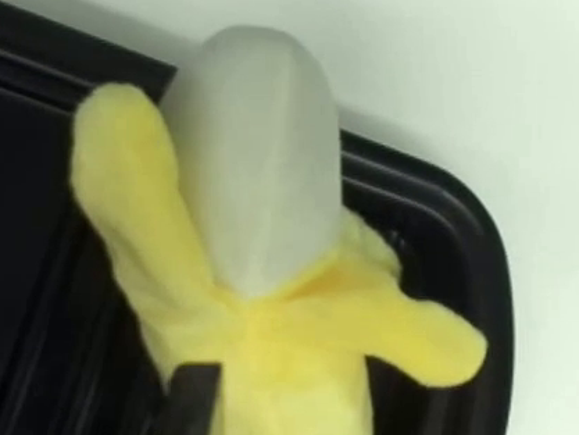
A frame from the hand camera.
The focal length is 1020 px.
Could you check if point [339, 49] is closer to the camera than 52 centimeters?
Yes

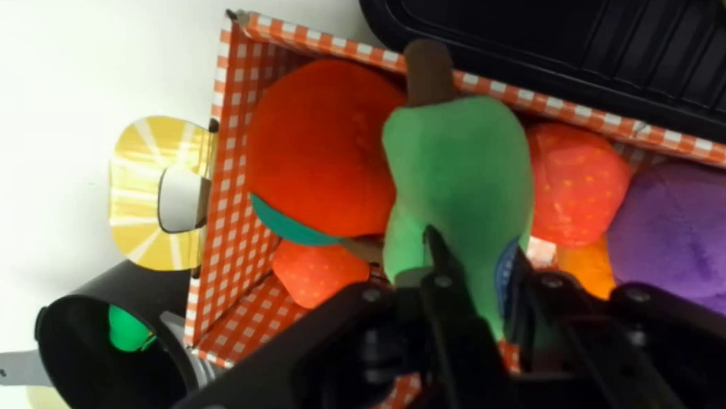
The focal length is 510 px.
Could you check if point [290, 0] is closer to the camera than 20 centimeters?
No

